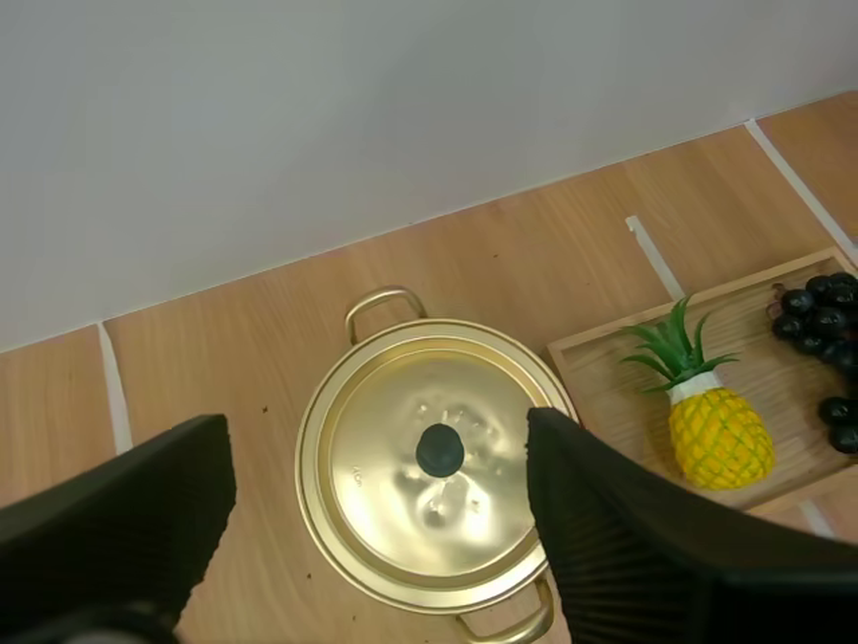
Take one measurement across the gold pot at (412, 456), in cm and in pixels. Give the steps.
Real span ≈ 16.9 cm
Edge pixels: (387, 601), (509, 338)
Apparent span = √((509 − 387)² + (601 − 338)²) = 290 px
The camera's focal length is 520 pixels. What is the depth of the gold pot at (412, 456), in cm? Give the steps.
Distance from the camera = focal length × real span / apparent span = 520 × 16.9 / 290 = 30.3 cm
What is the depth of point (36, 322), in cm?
39.9
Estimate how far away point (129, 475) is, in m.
0.08
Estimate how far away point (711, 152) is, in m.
0.49
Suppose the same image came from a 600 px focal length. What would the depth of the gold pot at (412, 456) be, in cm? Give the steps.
Distance from the camera = focal length × real span / apparent span = 600 × 16.9 / 290 = 35.0 cm
